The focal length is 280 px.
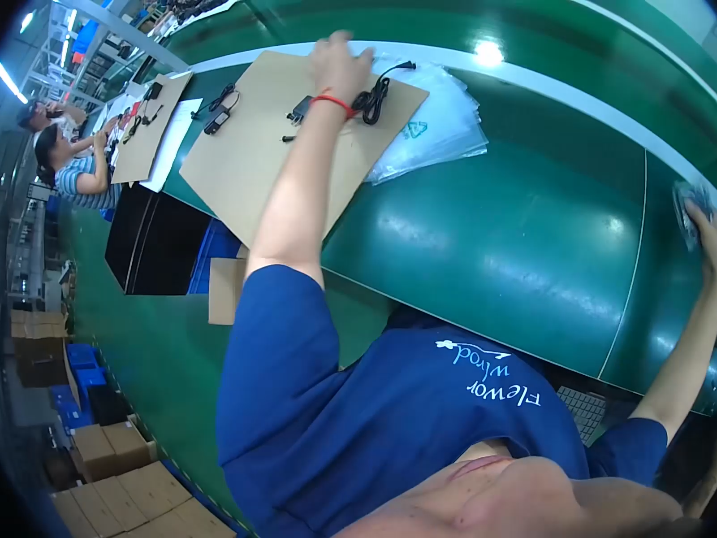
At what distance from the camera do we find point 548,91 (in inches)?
12.17

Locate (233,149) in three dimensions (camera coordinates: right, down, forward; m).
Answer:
(-0.277, -0.259, 0.521)

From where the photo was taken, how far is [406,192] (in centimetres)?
37.5

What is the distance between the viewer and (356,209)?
0.40 metres

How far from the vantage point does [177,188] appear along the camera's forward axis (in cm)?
58.6

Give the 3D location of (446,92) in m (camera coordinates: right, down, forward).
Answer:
(0.139, -0.284, 0.361)

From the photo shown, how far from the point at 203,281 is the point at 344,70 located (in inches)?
47.85

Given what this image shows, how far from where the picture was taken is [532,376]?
0.812ft

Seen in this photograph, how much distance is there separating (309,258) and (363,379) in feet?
0.50

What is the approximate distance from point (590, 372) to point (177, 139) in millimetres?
1065

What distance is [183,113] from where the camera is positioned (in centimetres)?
61.0

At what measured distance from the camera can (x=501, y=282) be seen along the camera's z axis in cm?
33.1

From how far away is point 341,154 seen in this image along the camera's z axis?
1.346 ft

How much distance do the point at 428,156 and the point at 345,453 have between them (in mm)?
373

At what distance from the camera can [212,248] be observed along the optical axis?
118.4cm

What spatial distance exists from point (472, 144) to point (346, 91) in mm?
197

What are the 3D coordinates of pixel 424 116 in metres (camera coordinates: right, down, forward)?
(0.099, -0.234, 0.370)

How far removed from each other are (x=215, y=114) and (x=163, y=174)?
0.26 meters
